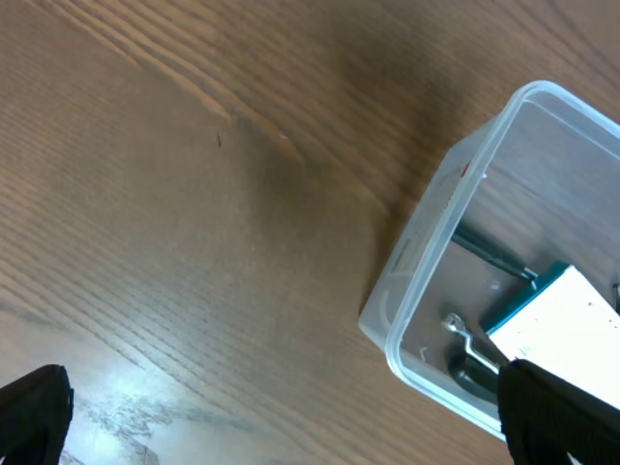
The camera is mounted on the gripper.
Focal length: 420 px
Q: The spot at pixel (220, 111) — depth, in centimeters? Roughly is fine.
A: 31 cm.
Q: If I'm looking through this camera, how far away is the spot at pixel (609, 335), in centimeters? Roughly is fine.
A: It's roughly 30 cm from the lens.
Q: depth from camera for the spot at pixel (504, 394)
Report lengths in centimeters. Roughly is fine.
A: 9 cm.
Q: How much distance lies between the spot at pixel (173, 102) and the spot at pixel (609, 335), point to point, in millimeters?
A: ~350 mm
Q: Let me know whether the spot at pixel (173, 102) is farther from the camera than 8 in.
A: Yes
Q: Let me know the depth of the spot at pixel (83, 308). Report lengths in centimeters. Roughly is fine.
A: 28 cm, roughly.
